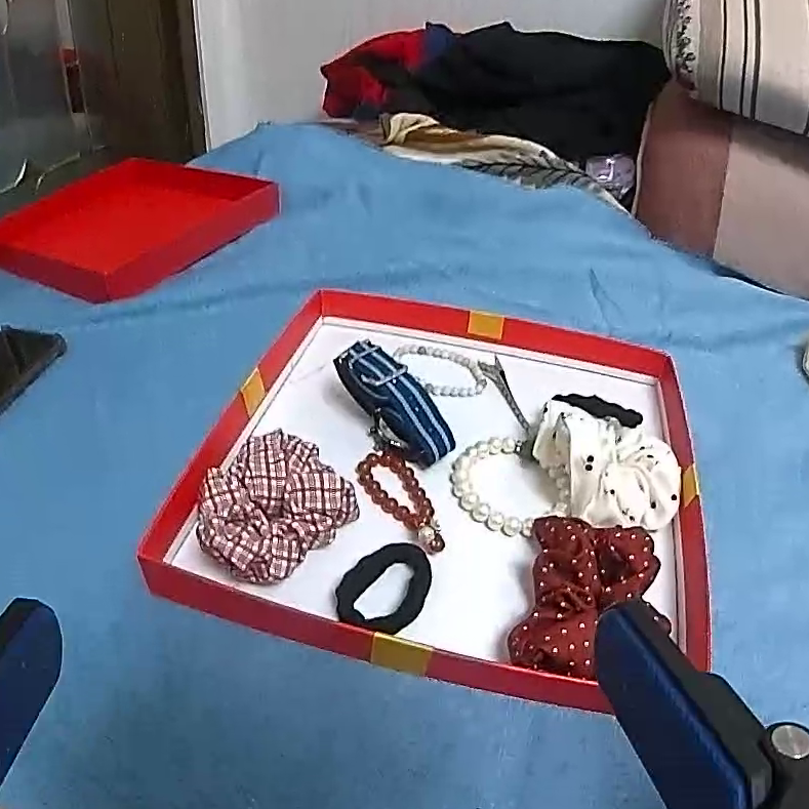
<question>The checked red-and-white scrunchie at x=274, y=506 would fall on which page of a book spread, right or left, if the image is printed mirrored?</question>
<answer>right</answer>
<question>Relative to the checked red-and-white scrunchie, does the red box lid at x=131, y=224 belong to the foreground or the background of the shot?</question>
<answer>the background</answer>
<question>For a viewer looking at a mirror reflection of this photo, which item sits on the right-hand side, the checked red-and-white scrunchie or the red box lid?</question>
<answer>the red box lid</answer>
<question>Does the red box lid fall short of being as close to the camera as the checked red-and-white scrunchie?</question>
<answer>yes</answer>
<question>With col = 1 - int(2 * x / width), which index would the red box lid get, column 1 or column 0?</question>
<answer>column 1</answer>
